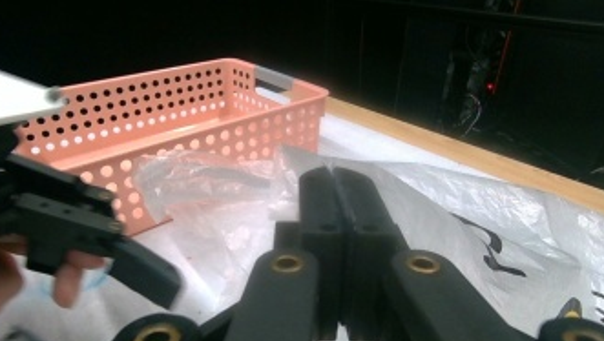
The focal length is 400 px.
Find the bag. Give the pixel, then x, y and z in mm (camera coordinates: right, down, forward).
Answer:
(479, 225), at (148, 46, 329)

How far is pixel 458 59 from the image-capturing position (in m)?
1.802

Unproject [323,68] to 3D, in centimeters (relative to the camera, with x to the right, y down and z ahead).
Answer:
(8.3, -38.5, 152.0)

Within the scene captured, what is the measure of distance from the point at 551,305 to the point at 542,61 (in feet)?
5.742

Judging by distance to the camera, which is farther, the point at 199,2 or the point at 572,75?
the point at 572,75

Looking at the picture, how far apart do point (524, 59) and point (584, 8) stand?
0.273 metres

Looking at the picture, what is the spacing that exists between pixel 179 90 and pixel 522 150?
1729 millimetres

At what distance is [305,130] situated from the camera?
1.400 feet

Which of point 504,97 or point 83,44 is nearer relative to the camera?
point 83,44

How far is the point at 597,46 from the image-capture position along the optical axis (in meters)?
1.474

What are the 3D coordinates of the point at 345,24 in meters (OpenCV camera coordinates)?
(0.160, -0.532, 1.476)

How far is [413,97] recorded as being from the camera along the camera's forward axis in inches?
62.81

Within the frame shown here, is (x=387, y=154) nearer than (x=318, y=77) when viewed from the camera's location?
Yes

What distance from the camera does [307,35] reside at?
1433mm

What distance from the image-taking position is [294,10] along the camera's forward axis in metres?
1.364

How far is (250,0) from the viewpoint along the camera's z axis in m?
1.225

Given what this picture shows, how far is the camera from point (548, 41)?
5.445 ft

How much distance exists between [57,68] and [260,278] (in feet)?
3.220
